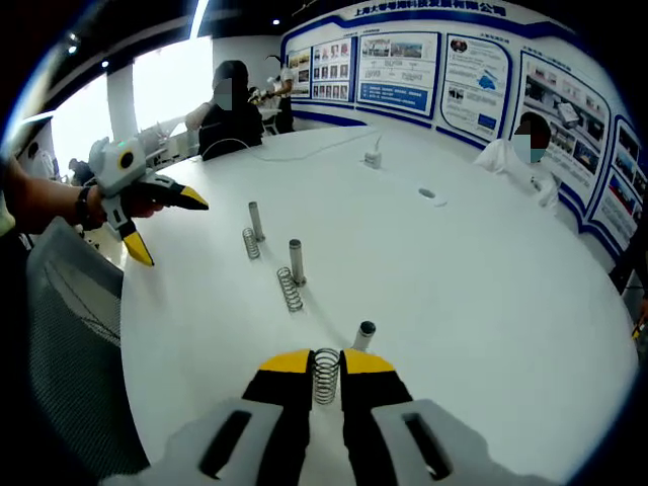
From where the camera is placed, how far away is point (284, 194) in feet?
1.286

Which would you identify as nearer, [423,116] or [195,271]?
[195,271]

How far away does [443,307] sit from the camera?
214mm

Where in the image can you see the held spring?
(324,378)

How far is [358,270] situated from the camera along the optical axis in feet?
0.838

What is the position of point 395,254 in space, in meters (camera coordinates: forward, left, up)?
(0.277, -0.092, -0.006)

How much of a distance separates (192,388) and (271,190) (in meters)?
0.363

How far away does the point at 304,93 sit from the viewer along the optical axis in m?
3.199

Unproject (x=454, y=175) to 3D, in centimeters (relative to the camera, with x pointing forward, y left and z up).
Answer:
(55.5, -39.7, 23.4)

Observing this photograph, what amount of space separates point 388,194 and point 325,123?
3456 mm

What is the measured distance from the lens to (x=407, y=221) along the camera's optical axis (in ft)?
1.112

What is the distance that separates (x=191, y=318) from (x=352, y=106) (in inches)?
125.94

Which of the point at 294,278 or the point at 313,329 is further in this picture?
the point at 294,278

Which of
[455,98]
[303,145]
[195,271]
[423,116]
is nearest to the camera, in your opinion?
[195,271]

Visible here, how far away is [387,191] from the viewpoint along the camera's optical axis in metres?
0.415

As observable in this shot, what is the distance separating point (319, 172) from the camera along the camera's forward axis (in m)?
0.476

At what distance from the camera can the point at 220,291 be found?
22.3cm

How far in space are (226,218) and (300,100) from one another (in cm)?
420.8
